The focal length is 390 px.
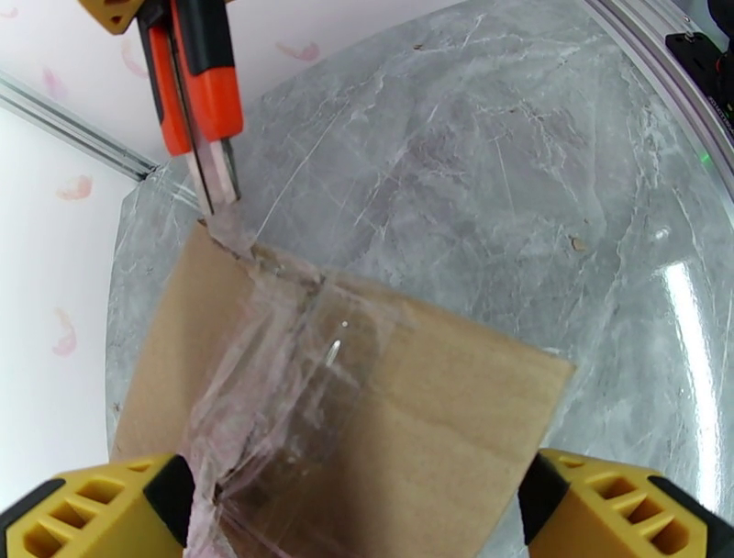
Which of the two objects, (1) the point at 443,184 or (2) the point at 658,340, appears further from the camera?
(1) the point at 443,184

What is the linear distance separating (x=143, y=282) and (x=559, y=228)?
0.461 meters

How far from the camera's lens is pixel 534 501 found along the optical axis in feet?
0.261

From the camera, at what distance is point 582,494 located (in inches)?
2.42

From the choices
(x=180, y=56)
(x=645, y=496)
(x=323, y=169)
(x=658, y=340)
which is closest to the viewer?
(x=645, y=496)

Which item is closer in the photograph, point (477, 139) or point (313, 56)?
point (477, 139)

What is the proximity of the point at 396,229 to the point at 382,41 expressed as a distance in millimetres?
235

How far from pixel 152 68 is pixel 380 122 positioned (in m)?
0.257

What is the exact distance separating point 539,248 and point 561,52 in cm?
19.3

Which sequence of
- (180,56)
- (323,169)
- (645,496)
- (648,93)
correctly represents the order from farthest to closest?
(323,169), (648,93), (180,56), (645,496)

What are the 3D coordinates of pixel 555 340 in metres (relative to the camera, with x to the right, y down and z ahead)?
(0.120, 0.032, 0.211)

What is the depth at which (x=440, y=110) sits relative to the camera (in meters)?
0.294

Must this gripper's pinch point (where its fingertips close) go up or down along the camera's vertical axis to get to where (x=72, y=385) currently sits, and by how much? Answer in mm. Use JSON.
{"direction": "down", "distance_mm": 82}

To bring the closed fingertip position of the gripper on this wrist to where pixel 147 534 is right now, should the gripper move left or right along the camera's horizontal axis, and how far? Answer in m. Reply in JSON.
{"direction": "left", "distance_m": 0.050}

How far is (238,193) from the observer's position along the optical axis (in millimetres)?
103

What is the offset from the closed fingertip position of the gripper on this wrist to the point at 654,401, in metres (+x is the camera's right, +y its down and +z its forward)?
(0.176, 0.020, 0.078)

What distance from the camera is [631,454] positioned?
0.167m

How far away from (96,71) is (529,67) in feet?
1.803

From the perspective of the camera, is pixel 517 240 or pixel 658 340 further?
pixel 517 240

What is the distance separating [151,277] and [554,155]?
1.479 ft

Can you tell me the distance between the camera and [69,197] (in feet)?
1.473

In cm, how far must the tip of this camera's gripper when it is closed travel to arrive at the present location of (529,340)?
16.6

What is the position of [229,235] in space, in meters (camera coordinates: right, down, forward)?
(-0.039, -0.016, 0.112)

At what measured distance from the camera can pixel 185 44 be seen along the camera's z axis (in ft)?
0.261

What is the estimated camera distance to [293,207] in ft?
1.119

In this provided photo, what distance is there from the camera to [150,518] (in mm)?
65

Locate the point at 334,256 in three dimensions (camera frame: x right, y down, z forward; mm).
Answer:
(-19, -25, 304)
